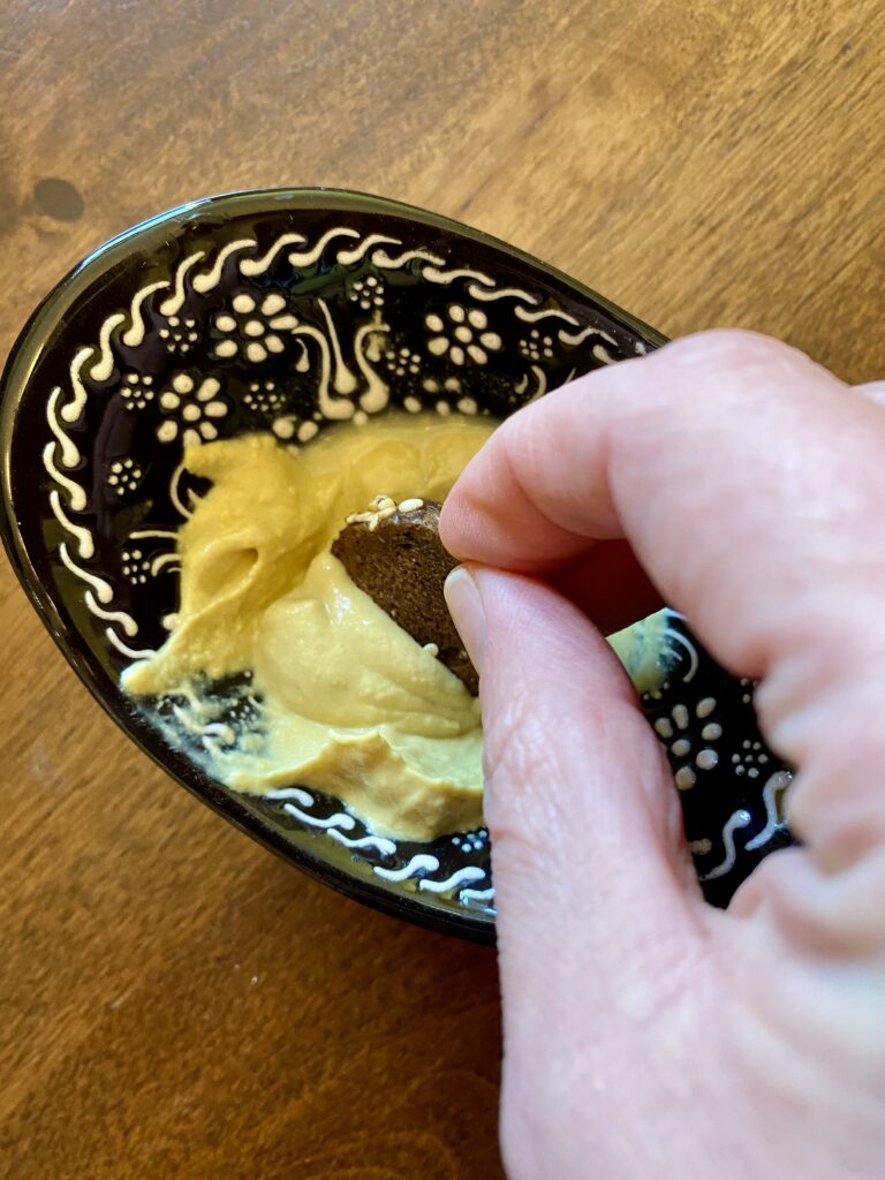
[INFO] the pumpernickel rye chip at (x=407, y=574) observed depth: 21.2 cm
